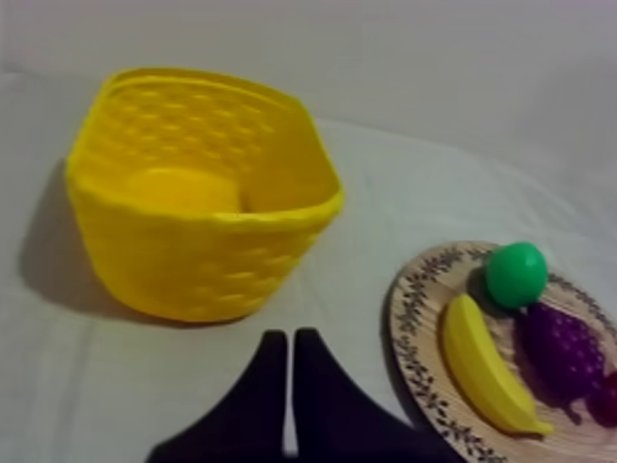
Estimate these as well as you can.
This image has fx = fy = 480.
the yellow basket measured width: 17.6 cm
